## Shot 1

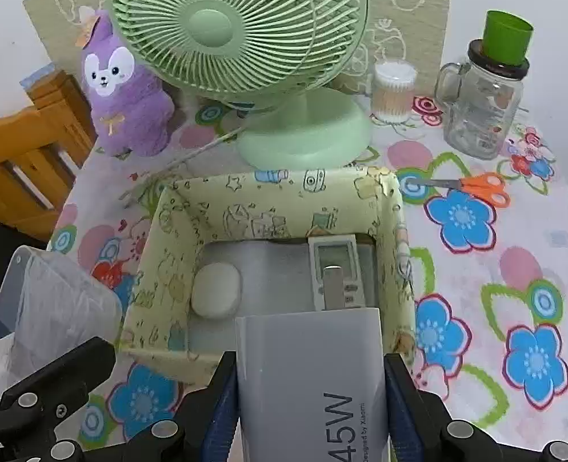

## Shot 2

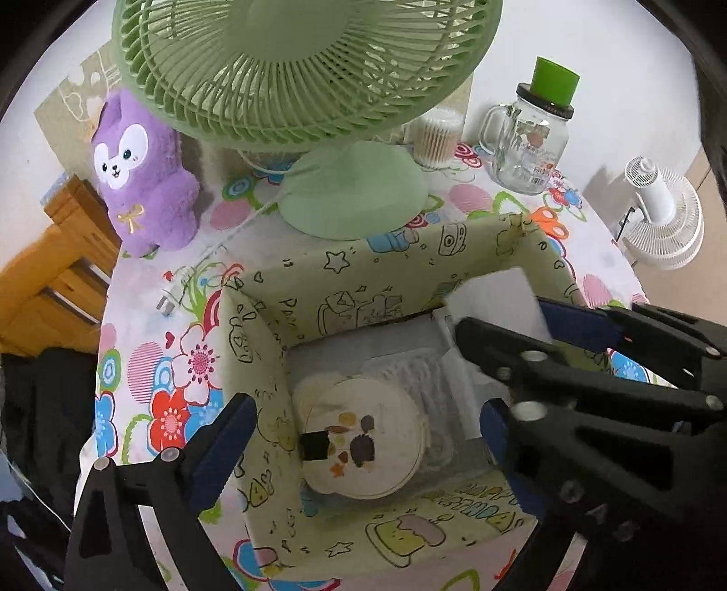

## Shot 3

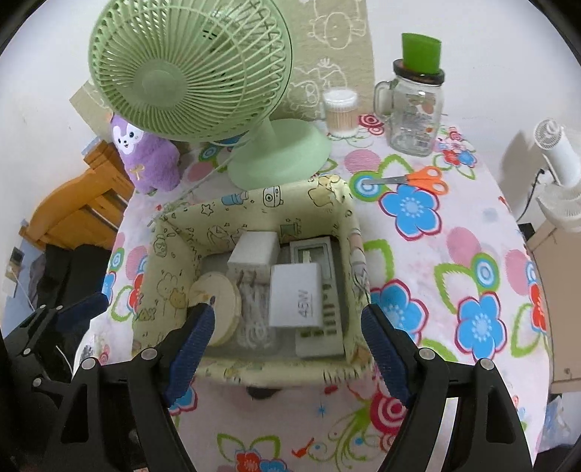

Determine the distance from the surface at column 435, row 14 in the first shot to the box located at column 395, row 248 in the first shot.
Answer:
A string stretched from the surface at column 435, row 14 in the first shot to the box located at column 395, row 248 in the first shot would measure 35.3 centimetres.
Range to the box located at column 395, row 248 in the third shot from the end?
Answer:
The box located at column 395, row 248 in the third shot from the end is at a depth of 23.4 centimetres.
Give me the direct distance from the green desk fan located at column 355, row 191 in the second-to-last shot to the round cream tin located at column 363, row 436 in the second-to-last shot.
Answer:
The Euclidean distance from the green desk fan located at column 355, row 191 in the second-to-last shot to the round cream tin located at column 363, row 436 in the second-to-last shot measures 23.0 centimetres.
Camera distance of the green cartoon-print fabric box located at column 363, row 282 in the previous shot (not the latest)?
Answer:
The estimated depth of the green cartoon-print fabric box located at column 363, row 282 in the previous shot (not the latest) from the camera is 15.7 centimetres.
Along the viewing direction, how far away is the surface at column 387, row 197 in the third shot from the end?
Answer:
From the lens, the surface at column 387, row 197 in the third shot from the end is about 26.3 centimetres away.
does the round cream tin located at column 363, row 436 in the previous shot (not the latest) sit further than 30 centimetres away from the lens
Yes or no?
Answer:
no
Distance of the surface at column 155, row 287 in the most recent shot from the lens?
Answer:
The surface at column 155, row 287 in the most recent shot has a depth from the camera of 19.0 centimetres.
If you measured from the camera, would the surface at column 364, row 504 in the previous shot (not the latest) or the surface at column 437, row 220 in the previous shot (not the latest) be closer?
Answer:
Of the surface at column 364, row 504 in the previous shot (not the latest) and the surface at column 437, row 220 in the previous shot (not the latest), the shallower in depth is the surface at column 364, row 504 in the previous shot (not the latest).
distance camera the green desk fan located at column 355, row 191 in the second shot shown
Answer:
The camera is separated from the green desk fan located at column 355, row 191 in the second shot shown by 26.6 centimetres.
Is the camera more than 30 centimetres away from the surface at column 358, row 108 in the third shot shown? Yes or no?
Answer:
yes
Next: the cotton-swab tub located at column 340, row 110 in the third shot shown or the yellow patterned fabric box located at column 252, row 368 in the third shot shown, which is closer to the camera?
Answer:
Comparing how far the cotton-swab tub located at column 340, row 110 in the third shot shown and the yellow patterned fabric box located at column 252, row 368 in the third shot shown are from the camera, the nearer is the yellow patterned fabric box.
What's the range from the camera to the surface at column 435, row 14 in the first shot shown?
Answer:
As far as I can tell, the surface at column 435, row 14 in the first shot shown is 37.1 centimetres from the camera.
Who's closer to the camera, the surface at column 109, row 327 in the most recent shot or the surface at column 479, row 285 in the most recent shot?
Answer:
Out of the surface at column 109, row 327 in the most recent shot and the surface at column 479, row 285 in the most recent shot, closest to the camera is the surface at column 479, row 285 in the most recent shot.
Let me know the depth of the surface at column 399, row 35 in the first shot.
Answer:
As far as I can tell, the surface at column 399, row 35 in the first shot is 40.8 centimetres from the camera.
